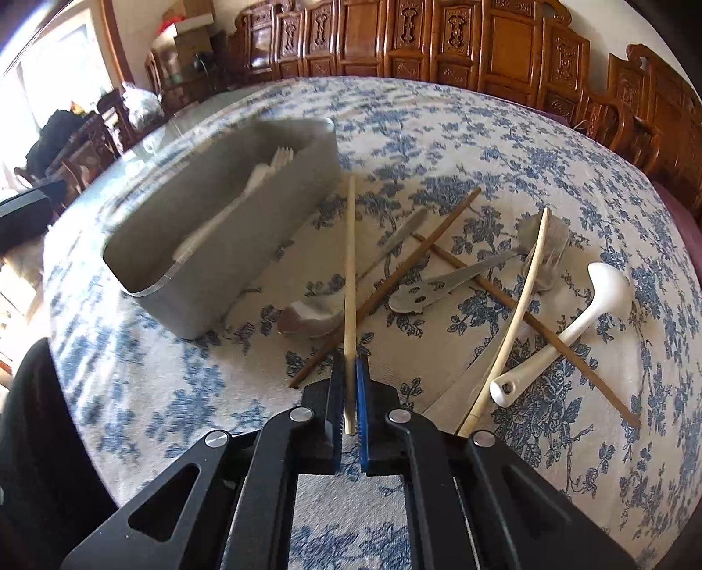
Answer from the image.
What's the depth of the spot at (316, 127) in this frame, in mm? About 210 mm.
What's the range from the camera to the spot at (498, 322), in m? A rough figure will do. 0.14 m from the camera.
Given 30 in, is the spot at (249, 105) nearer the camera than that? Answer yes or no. yes
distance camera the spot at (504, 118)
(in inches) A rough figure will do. Roughly 13 in from the viewpoint.
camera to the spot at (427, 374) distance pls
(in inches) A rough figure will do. About 5 in from the camera.
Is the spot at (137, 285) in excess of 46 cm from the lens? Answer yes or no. no
